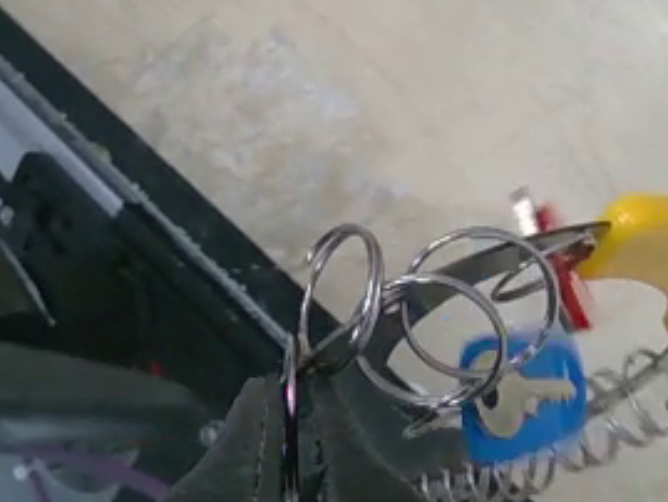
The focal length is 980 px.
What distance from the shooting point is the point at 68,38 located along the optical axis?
0.506 m

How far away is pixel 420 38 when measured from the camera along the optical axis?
39.2cm

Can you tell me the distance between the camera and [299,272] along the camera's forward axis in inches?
16.82

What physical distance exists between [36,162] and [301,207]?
16.7cm

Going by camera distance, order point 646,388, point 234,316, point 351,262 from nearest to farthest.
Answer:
point 646,388
point 351,262
point 234,316

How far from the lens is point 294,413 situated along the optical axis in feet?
0.417

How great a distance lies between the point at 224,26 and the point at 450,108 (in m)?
0.123

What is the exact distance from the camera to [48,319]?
1.272 ft

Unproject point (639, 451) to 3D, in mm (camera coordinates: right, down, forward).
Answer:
(109, 71, 347)

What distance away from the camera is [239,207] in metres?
0.445

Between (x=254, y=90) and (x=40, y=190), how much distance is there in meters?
0.140

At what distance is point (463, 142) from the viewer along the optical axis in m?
0.383

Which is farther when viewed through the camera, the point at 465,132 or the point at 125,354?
the point at 125,354

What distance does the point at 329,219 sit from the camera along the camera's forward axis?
41.8 cm

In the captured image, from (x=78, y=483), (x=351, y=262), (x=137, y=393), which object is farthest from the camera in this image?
(x=78, y=483)

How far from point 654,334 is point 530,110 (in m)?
0.093

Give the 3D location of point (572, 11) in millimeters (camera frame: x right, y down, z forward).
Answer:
(86, -86, 358)

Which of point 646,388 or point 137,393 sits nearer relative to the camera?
point 137,393

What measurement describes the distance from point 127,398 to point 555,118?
0.253 metres

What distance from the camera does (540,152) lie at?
365 mm

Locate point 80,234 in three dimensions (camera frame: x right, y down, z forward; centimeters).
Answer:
(-12.8, -0.8, 48.9)

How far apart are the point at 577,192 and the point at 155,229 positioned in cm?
21.1

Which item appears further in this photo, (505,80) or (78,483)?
(78,483)
